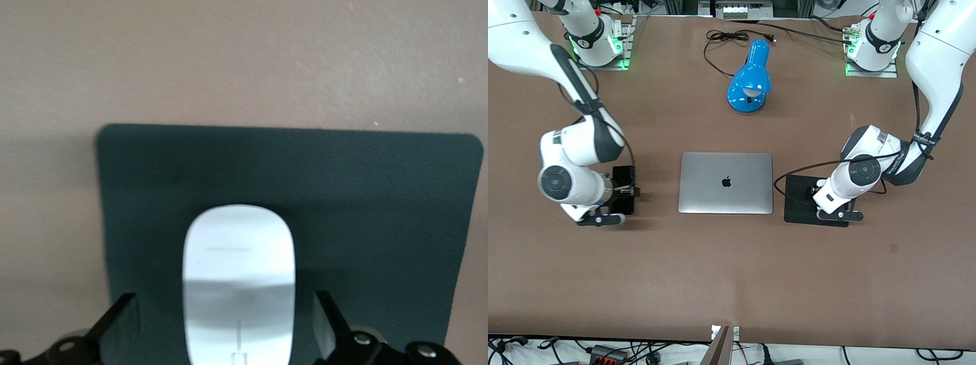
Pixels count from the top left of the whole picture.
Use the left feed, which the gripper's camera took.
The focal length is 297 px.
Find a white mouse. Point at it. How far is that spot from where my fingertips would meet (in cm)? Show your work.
Where the fingertips would meet: at (227, 297), depth ≈ 16.4 cm
White mouse: at (238, 258), depth ≈ 15.1 cm
Ahead = object depth − fingertip depth = 15.1 − 16.4 = -1.3 cm
Right of the fingertips ≈ 0.6 cm
Down from the fingertips ≈ -2.5 cm
Total distance = √(ahead² + right² + down²) = √((-1.3)² + 0.6² + (-2.5)²) = 2.9 cm
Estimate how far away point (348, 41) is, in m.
0.144
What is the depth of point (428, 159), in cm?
15.6
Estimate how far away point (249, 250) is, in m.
0.150
